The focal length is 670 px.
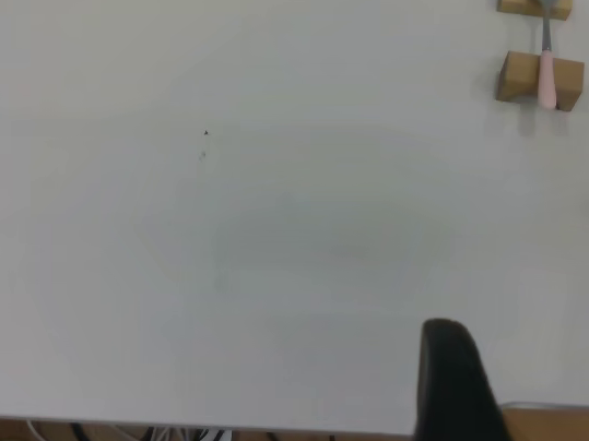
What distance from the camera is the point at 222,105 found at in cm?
58.2

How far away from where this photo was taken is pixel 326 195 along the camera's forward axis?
53.8 cm

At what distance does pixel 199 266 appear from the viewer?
20.44 inches

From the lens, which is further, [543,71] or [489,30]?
[489,30]

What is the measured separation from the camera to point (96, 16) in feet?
2.074

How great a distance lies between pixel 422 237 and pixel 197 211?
0.591 ft

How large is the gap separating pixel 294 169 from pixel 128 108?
0.158 metres

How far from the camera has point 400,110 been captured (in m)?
0.569

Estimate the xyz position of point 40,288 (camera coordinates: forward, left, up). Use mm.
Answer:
(520, 192, -52)

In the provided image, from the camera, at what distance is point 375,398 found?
46.9 centimetres

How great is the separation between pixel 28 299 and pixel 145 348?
0.329ft

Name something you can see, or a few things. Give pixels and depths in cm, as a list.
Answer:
- pink spoon [548,54]: 53.7 cm

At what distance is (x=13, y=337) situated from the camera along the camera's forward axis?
1.655 ft

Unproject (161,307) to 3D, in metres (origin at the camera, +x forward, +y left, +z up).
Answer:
(0.507, 0.100, -0.065)

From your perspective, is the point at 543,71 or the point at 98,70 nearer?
the point at 543,71

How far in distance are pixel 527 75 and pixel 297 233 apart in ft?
0.739

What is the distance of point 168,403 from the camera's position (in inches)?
18.78

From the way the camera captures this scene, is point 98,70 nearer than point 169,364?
No
